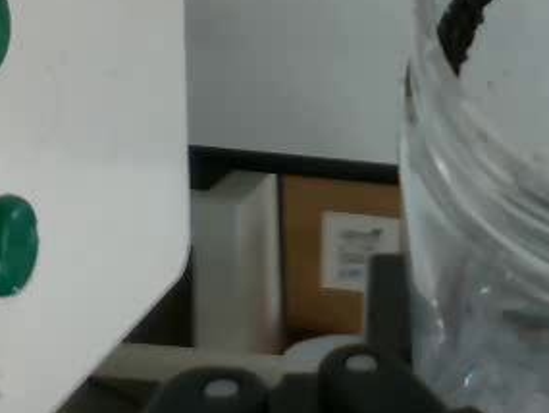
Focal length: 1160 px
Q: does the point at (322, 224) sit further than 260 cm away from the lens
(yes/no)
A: no
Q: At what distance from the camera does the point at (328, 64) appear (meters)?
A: Looks like 1.125 m.
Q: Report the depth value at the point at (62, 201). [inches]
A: Looks like 26.8 in.
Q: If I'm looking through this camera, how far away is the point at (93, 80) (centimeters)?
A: Looks like 70.2 cm.
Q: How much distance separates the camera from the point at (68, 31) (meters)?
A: The point at (68, 31) sits about 0.667 m away.
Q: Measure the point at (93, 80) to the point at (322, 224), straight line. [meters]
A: The distance is about 0.708 m.
